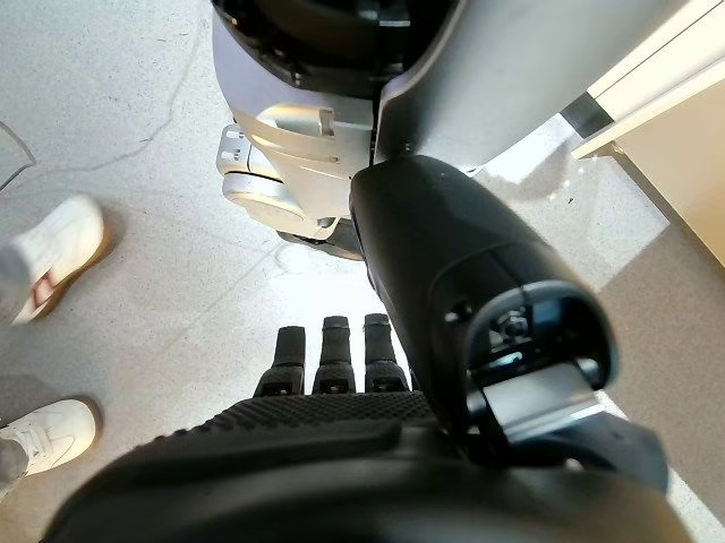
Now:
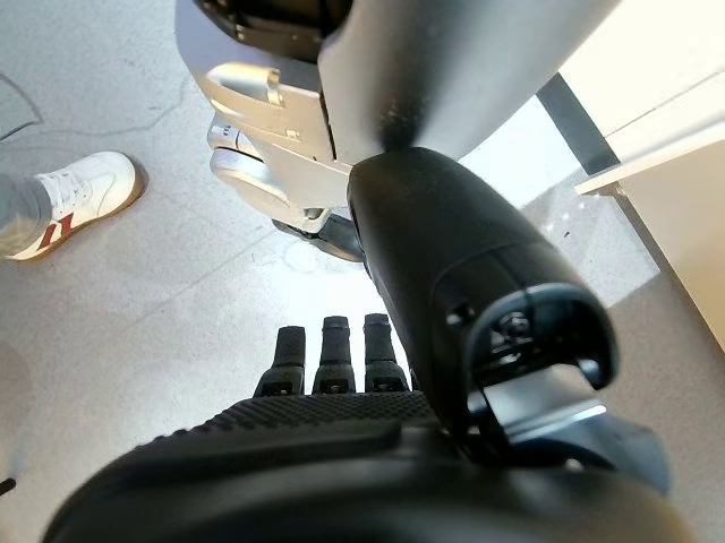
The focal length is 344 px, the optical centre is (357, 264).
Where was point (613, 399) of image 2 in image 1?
[641, 358]
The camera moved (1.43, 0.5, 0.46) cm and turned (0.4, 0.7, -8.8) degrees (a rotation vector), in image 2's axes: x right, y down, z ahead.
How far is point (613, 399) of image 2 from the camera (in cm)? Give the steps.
Match in image 1: (641, 358)
Lens distortion: small
With the camera's turn undone = (641, 358) rotated by (-0.4, -0.7, 8.8) degrees = (617, 401)
Shift in x = 617 - 613 = 4 px, too small to triangulate
Depth ≈ 76.6 cm
